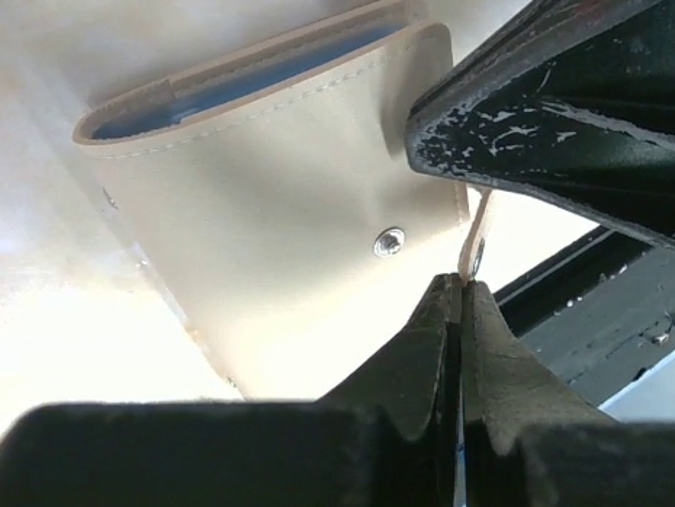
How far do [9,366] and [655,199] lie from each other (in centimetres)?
15.1

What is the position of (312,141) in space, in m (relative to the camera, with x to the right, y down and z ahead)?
(-0.005, -0.023, 0.131)

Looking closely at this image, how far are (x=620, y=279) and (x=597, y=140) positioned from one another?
0.179 m

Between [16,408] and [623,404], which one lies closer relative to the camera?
[16,408]

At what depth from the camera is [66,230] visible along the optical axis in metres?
0.146

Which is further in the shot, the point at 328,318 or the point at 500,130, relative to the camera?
the point at 328,318

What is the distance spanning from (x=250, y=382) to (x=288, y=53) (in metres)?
0.091

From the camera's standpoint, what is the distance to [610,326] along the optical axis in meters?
0.290

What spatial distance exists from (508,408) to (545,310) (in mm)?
200

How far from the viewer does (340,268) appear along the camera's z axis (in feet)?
0.517

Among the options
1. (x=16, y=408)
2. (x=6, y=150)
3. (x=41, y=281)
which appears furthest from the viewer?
(x=16, y=408)

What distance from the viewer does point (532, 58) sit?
10.0 cm

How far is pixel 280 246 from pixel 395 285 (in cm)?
3.7

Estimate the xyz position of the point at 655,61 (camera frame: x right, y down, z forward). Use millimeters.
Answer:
(51, -31, 92)

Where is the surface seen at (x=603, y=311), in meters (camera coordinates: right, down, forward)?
(0.123, 0.028, 0.277)

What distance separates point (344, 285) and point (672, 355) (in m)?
0.280

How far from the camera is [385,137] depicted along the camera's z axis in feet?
0.455

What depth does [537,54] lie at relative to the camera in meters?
0.099

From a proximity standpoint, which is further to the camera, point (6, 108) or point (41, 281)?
point (41, 281)

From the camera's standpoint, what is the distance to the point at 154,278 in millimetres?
165

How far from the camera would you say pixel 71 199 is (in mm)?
142

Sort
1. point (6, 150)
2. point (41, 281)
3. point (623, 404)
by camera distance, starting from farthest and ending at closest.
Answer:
point (623, 404) → point (41, 281) → point (6, 150)

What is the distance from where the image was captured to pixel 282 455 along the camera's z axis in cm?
3.4
